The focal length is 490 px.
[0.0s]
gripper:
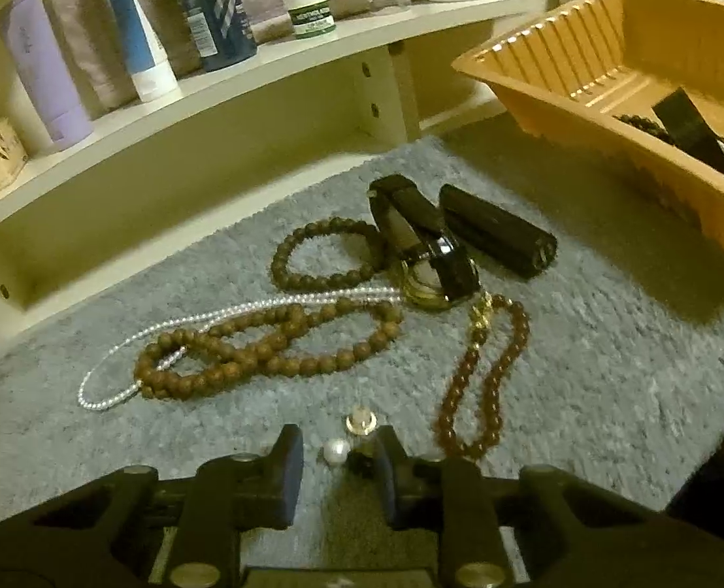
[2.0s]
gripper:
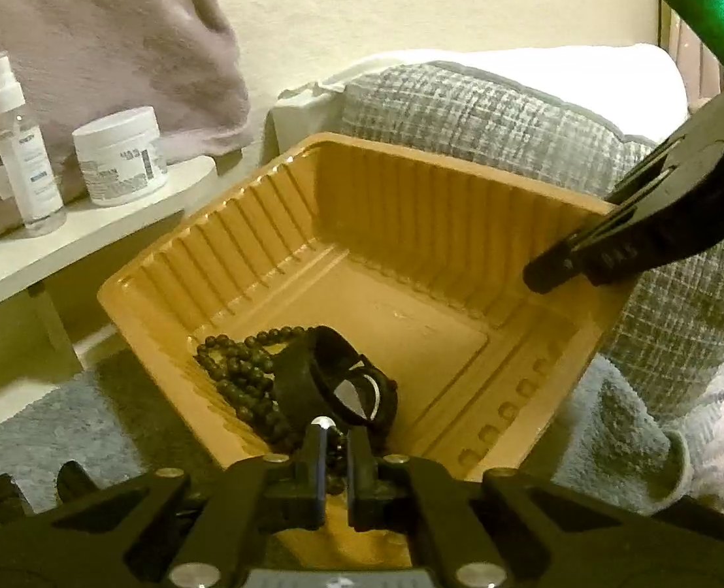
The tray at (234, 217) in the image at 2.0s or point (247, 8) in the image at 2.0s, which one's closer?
Should be the tray at (234, 217) in the image at 2.0s.
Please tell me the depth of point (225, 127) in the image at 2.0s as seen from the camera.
39.2 cm or so.
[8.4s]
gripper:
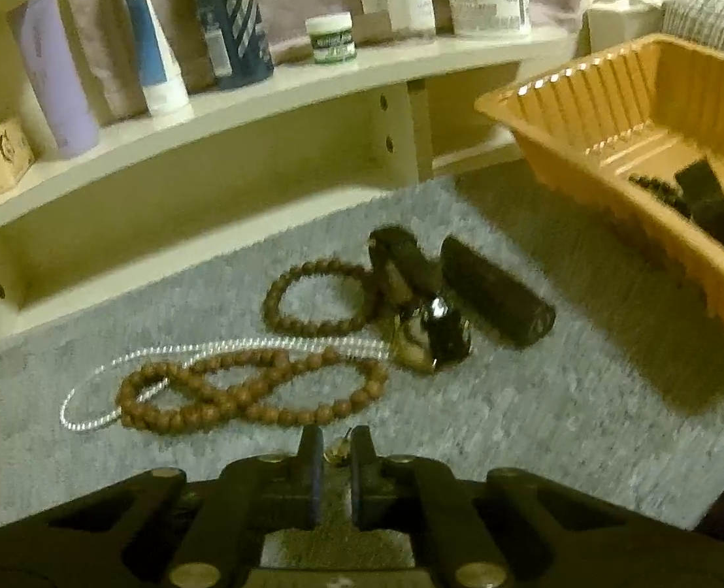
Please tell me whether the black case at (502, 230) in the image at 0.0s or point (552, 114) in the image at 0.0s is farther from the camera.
Point (552, 114) in the image at 0.0s is further away.
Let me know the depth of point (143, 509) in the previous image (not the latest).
Its depth is about 7.2 cm.
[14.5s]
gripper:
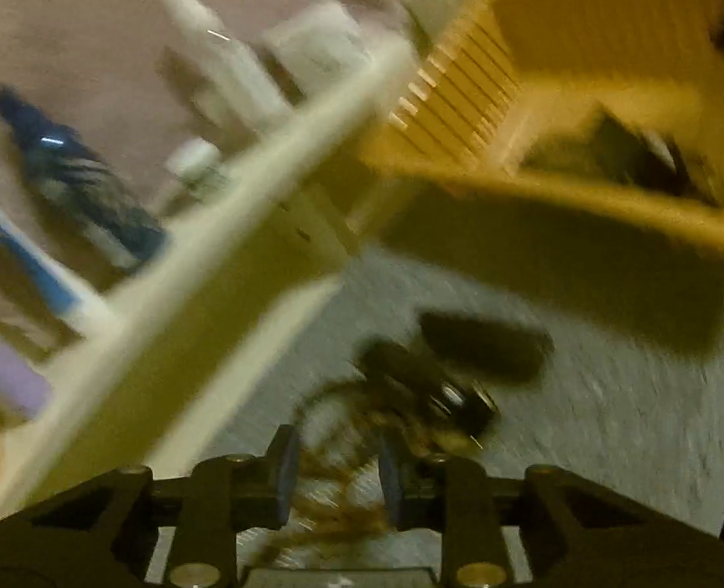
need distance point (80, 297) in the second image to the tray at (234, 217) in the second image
It comes to 13.5 cm.
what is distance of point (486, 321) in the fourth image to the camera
About 22.9 cm from the camera.
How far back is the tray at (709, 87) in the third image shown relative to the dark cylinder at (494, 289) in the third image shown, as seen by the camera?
About 6.2 cm.
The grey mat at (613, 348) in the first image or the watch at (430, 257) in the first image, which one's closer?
The grey mat is in front.
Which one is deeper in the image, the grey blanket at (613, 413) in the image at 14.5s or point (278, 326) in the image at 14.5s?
Point (278, 326) in the image at 14.5s sits farther back.
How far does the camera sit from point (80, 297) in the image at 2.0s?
I'd say 32.4 cm.
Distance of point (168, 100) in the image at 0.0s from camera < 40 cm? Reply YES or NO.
YES
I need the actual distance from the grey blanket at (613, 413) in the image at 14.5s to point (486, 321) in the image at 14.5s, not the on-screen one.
My estimate is 7.6 cm.
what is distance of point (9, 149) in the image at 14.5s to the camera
Depth: 23.4 cm.
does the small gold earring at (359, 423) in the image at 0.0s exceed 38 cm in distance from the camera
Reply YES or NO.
NO
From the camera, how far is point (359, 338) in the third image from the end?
The camera is 28.6 cm from point (359, 338) in the third image from the end.
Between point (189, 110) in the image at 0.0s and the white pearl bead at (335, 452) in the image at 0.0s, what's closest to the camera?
The closer one is the white pearl bead at (335, 452) in the image at 0.0s.
